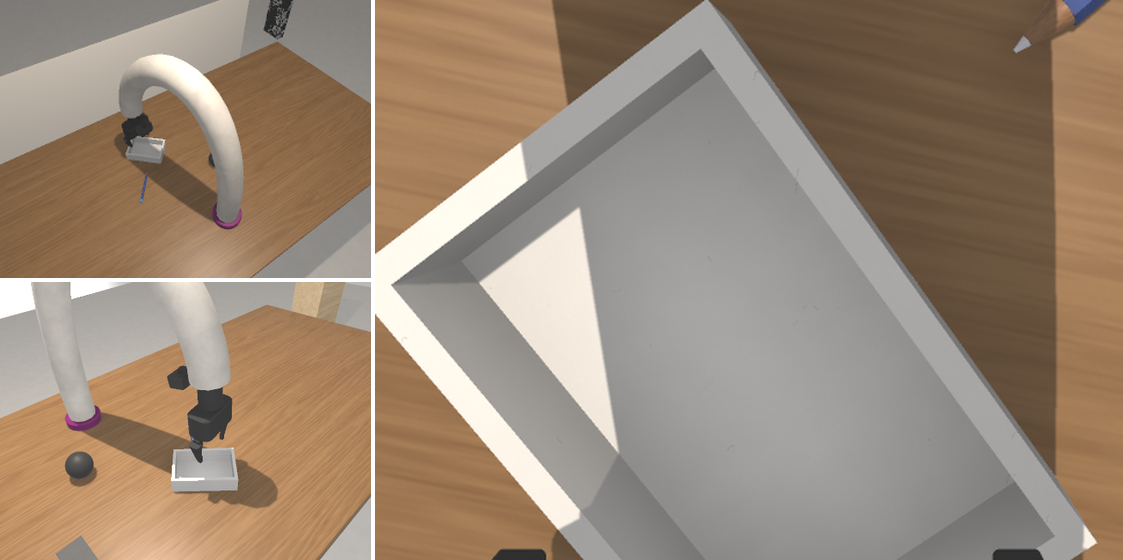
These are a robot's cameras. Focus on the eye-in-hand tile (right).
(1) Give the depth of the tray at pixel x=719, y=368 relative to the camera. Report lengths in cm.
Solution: About 19.4 centimeters
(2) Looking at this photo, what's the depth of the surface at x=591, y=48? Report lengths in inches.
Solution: About 7.4 inches
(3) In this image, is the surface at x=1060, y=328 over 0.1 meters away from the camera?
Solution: Yes
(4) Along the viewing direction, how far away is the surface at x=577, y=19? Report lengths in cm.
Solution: About 18.7 centimeters
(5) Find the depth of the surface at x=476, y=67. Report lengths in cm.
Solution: About 19.1 centimeters
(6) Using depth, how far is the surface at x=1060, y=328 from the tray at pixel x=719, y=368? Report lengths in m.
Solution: About 0.078 meters
